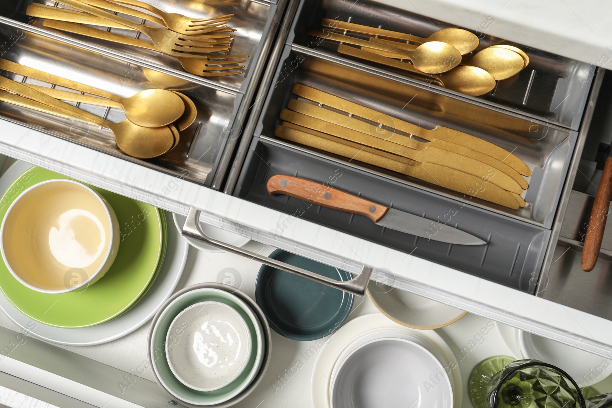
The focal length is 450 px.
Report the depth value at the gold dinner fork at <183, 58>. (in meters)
Along the camera's viewing axis, the gold dinner fork at <183, 58> is 0.471m out.

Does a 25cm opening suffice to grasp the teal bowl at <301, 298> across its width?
yes

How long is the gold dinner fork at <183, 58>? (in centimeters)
From one end to the other, the gold dinner fork at <183, 58> is roughly 21.3cm.

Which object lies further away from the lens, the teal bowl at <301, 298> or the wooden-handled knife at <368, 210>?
Between the teal bowl at <301, 298> and the wooden-handled knife at <368, 210>, the one lying at greater depth is the teal bowl.

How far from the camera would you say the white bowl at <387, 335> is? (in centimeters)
Along the camera's viewing axis, the white bowl at <387, 335> is 47.5cm out.

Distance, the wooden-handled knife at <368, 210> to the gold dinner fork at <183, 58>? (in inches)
The vector from the wooden-handled knife at <368, 210> to the gold dinner fork at <183, 58> has a length of 9.8in.

